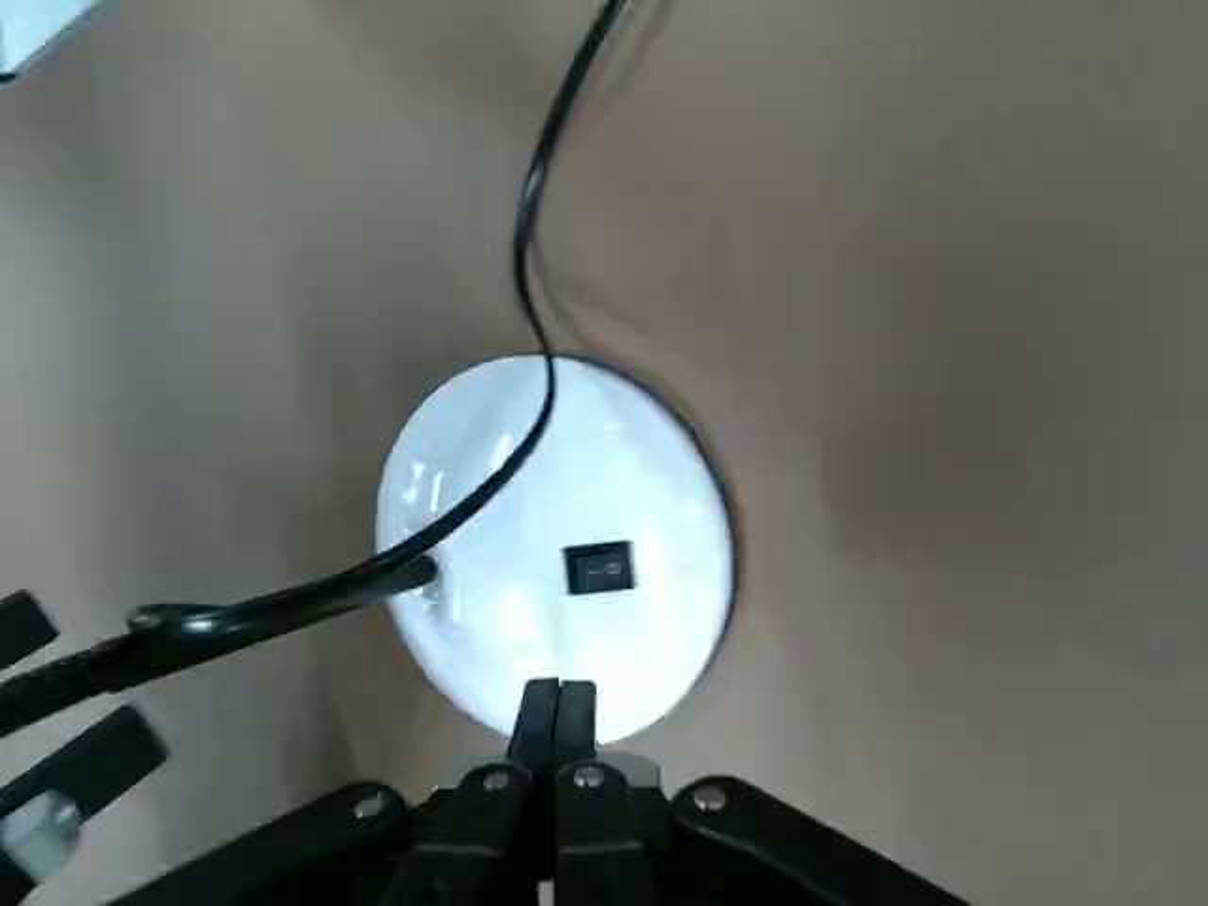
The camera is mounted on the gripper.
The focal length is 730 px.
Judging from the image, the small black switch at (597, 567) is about 0.02 m long.
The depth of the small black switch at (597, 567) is 0.24 m.
